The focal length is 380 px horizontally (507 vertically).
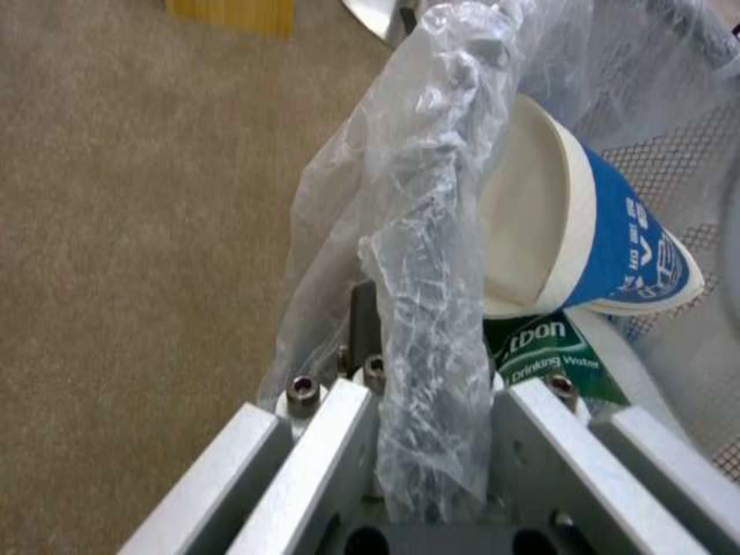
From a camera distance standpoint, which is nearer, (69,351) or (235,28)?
(69,351)

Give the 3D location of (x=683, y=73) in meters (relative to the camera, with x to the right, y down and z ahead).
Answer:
(0.130, -0.064, 0.153)

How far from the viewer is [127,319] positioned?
0.484m

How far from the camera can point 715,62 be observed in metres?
0.147

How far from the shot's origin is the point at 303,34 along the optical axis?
81.9 cm

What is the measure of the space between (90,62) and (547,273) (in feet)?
2.592

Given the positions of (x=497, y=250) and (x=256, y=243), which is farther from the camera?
(x=256, y=243)

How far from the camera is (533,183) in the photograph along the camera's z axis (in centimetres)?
12.1

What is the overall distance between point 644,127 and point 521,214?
0.312 feet

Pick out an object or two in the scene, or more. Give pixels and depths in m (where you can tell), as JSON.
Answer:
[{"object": "blue paper cup", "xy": [616, 239], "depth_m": 0.122}, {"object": "green label", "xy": [551, 354]}, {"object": "crinkly bag", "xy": [432, 230]}]

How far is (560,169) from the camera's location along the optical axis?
11.5cm

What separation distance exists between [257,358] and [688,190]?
481 mm

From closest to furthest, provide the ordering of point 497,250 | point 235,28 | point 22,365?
point 497,250 → point 22,365 → point 235,28

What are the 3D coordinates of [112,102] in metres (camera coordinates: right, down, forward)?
(-0.421, -0.218, 0.615)

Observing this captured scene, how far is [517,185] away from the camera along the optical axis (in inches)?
4.92

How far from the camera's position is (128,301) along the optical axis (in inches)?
19.40

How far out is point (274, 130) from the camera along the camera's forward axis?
0.695m

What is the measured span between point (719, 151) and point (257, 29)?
776 millimetres
